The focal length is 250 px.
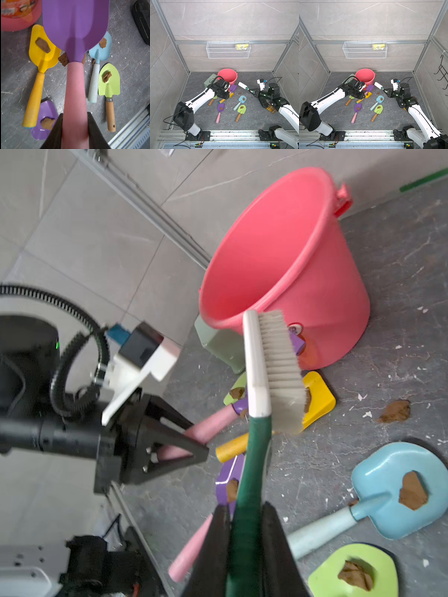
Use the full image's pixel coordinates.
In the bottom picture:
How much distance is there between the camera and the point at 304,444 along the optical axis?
13.82 inches

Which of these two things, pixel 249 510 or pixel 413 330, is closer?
pixel 249 510

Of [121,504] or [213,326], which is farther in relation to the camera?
[121,504]

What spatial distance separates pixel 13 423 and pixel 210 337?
0.306 m

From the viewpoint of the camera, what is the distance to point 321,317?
28.4 centimetres

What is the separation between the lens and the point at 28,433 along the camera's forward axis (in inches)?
9.50

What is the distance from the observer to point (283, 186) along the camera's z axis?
0.316 m

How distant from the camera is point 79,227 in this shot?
0.697 m

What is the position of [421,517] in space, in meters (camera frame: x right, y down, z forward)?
(0.187, 0.128, 0.219)

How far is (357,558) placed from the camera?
252 millimetres

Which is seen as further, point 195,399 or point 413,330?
point 195,399

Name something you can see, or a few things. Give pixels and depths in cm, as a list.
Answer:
- brush [276, 366]: 12.5 cm

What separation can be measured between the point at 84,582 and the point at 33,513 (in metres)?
0.357

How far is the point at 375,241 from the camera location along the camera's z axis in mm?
390

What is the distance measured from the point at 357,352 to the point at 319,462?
0.153 m

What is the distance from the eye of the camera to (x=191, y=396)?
2.113 feet

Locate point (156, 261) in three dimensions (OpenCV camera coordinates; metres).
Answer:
(-0.204, -0.325, 0.805)

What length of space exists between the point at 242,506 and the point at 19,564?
0.505 m
